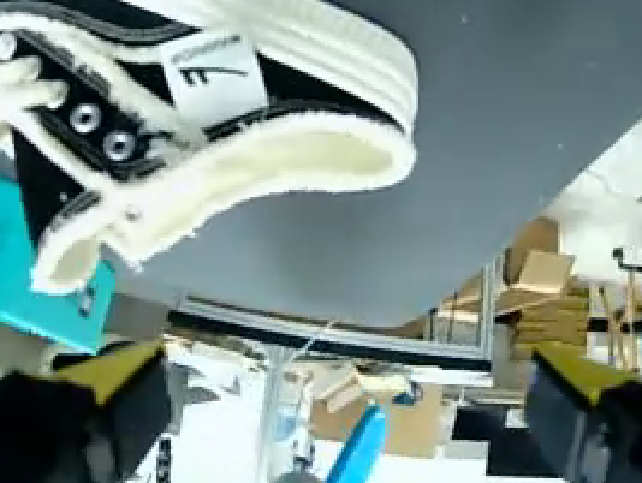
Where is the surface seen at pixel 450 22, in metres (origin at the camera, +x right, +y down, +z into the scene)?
(0.055, -0.091, 0.193)

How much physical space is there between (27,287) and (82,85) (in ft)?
1.416

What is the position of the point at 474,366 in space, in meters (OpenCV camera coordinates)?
(0.449, 0.382, 1.426)

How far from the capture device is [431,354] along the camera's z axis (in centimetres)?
143.8

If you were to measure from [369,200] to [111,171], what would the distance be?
236 millimetres

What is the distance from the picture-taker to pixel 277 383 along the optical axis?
4.670ft

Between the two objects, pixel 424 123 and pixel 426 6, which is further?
pixel 424 123

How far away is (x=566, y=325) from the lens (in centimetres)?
278.5

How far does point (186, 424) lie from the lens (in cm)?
310.6

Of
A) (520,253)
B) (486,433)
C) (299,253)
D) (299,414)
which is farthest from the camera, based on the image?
(486,433)

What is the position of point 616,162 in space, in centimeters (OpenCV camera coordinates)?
(102.8, -24.4, 152.6)

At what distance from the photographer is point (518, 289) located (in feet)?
6.223

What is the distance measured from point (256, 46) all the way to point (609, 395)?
16.6 cm

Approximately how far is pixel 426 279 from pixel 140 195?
0.417 metres

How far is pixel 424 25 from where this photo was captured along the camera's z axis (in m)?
0.197

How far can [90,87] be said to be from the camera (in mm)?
167

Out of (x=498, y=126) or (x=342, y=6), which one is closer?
(x=342, y=6)

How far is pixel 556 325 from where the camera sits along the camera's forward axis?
2.792 metres

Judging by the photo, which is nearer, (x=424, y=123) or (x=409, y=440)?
(x=424, y=123)

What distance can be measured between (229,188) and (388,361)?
4.177 feet

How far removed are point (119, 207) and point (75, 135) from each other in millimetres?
32

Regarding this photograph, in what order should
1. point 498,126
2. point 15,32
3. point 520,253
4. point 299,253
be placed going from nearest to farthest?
point 15,32 → point 498,126 → point 299,253 → point 520,253

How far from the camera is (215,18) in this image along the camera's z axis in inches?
6.96
